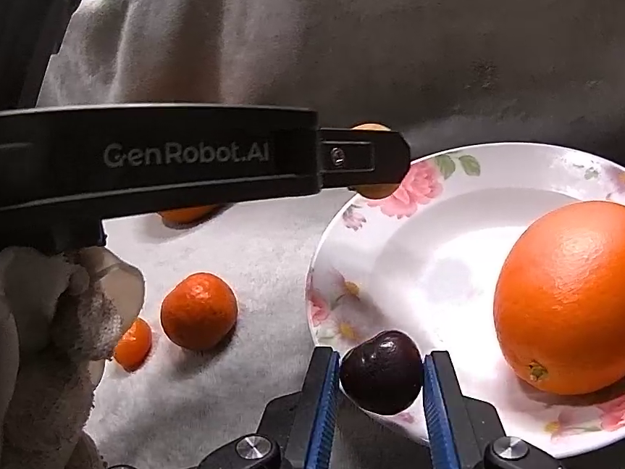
**Question:** In terms of real-world dimensions, which object is larger, the dark cherry at (x=381, y=372) or the large orange at (x=584, y=296)?
**Answer:** The large orange.

**Question:** In the photo, compared with the dark cherry at (x=381, y=372), is the large orange at (x=584, y=296) down or up?
**Answer:** Up.

**Question:** To be horizontally centred in the wrist-camera photo, does the large orange at (x=584, y=296) need to move right or left?
**Answer:** Left.

**Question:** Which side of the large orange at (x=584, y=296) is the dark cherry at (x=381, y=372) on in the image, left or right?
**Answer:** Left.

